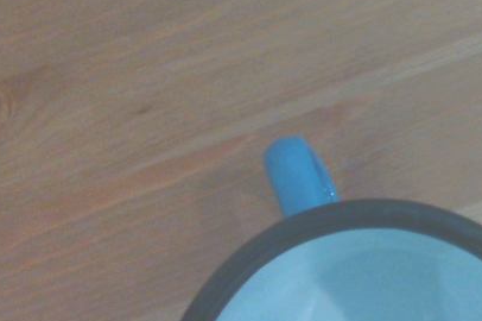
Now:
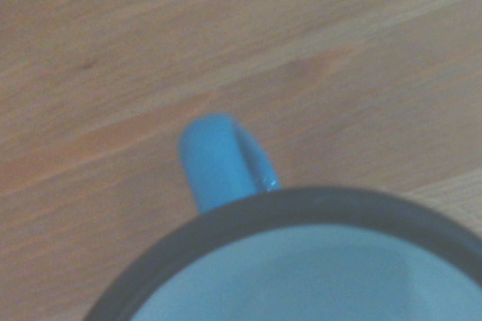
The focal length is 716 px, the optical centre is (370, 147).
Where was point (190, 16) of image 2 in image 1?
[231, 69]
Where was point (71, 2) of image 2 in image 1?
[129, 57]
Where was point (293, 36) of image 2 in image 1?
[319, 87]
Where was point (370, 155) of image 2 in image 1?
[385, 190]
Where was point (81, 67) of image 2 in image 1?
[136, 112]
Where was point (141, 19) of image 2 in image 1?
[189, 72]
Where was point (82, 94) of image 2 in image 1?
[137, 136]
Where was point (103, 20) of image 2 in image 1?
[156, 72]
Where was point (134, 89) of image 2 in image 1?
[182, 132]
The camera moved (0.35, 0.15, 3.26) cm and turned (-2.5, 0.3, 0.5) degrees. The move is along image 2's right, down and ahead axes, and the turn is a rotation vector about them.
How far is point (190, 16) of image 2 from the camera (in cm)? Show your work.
In image 1: (231, 69)
Lens distortion: small
Without the rotation = (231, 69) rotated by (2.5, -0.3, -0.5) degrees = (225, 38)
Disparity in x = 225 - 190 = 35 px
Pixels from centre = 225 - 370 = -145 px
Depth = (focal length · move right - pixels from centre · move ahead) / disparity = (716 · 0.35 - (-145) · 3.26) / 35 = (250.6 - (-472.7)) / 35 = 723.3 / 35 = 20.7 cm
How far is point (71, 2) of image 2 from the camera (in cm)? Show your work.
In image 1: (129, 57)
Lens distortion: small
Without the rotation = (129, 57) rotated by (2.5, -0.3, -0.5) degrees = (122, 27)
Disparity in x = 122 - 71 = 51 px
Pixels from centre = 122 - 370 = -248 px
Depth = (focal length · move right - pixels from centre · move ahead) / disparity = (716 · 0.35 - (-248) · 3.26) / 51 = (250.6 - (-808.48)) / 51 = 1059.08 / 51 = 20.8 cm
